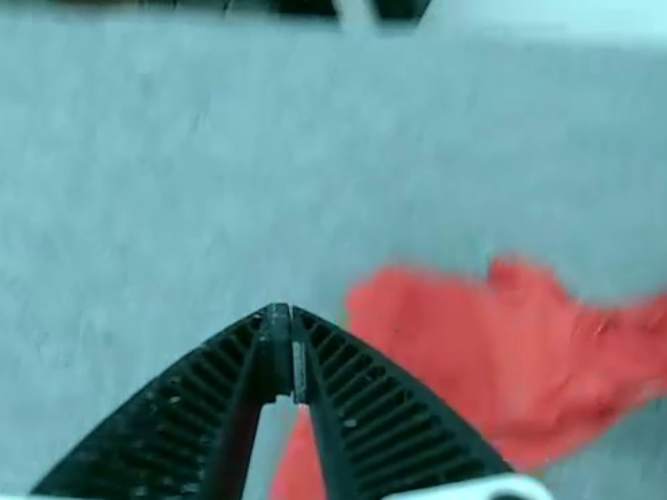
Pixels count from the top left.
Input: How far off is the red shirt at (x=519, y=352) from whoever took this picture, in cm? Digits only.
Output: 42.7
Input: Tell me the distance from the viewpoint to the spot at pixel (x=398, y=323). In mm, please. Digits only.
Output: 424
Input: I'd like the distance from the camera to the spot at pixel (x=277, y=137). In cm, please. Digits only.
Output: 49.1
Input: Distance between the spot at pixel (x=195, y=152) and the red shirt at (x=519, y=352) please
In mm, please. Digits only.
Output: 277
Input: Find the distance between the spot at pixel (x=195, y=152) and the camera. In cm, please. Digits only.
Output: 46.5
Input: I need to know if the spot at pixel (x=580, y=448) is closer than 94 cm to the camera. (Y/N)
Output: Y.
